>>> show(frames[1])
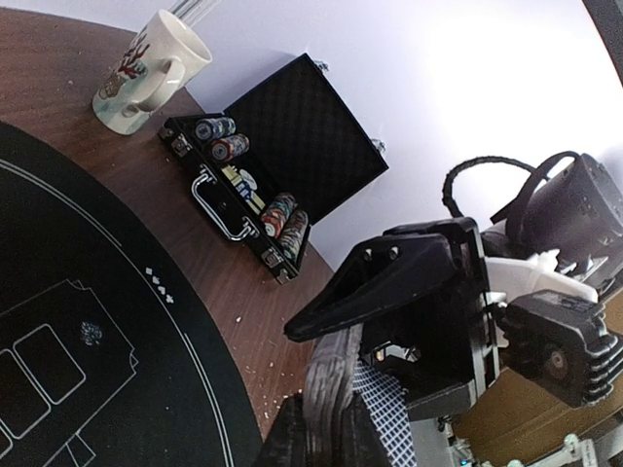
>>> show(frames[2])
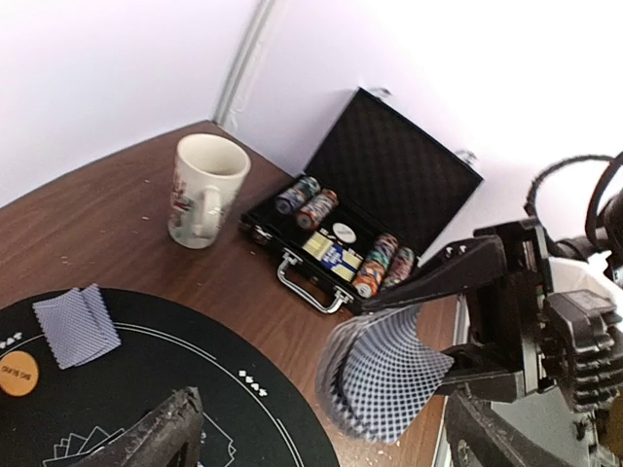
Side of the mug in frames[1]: left.
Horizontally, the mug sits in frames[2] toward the left.
